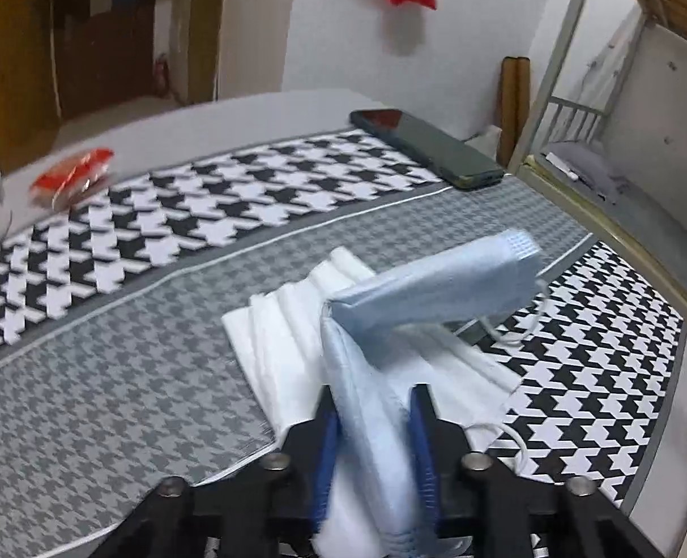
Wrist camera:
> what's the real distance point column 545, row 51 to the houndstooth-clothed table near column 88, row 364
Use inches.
97.2 inches
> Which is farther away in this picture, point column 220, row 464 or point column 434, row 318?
point column 434, row 318
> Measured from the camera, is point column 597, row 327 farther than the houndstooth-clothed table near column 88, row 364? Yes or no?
yes
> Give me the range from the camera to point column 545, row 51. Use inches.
61.7 inches
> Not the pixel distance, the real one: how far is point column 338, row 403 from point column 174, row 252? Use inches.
5.4 inches
